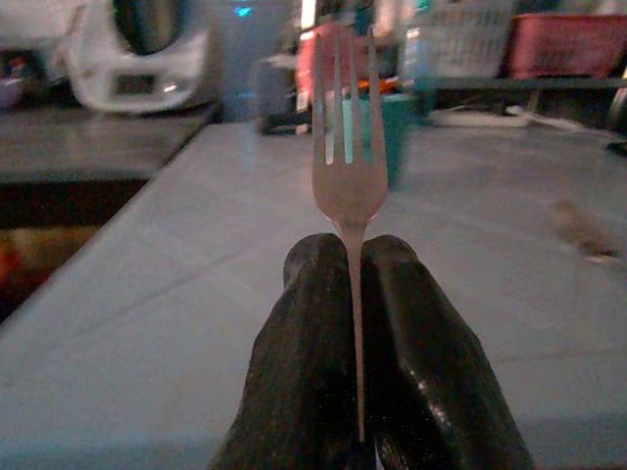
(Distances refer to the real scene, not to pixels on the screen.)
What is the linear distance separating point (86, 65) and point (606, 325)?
992 millimetres

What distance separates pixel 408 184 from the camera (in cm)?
43.1

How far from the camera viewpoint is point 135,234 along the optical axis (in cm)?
31.7

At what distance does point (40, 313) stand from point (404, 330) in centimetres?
23.1

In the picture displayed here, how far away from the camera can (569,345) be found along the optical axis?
20.4 cm

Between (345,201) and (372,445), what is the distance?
0.063m

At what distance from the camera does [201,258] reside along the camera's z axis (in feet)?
0.912

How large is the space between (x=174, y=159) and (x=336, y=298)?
53.3 centimetres

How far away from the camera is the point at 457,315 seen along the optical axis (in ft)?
0.230

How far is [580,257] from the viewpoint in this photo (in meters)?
0.287

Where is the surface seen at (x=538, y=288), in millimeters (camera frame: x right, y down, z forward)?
(142, 38, 251)

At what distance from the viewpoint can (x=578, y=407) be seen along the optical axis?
0.170 meters

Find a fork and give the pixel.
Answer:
(350, 186)

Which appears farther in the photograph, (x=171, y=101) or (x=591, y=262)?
(x=171, y=101)

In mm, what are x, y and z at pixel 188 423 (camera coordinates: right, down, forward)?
(-50, 78, 159)

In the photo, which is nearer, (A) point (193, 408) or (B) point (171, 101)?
(A) point (193, 408)

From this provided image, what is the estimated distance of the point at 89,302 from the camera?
0.231m

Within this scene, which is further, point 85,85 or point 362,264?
point 85,85
